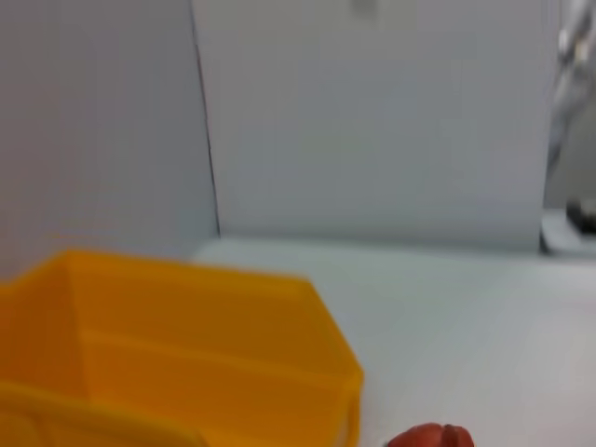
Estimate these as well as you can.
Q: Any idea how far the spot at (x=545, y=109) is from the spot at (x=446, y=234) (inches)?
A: ~7.0 inches
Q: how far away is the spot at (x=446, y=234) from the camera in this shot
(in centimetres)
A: ~69.5 centimetres
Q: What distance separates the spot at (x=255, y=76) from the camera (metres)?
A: ~0.674 metres
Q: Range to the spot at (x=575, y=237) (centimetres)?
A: ~198.8 centimetres
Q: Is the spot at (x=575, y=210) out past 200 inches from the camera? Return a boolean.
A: False
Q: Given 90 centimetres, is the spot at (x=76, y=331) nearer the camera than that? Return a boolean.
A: True
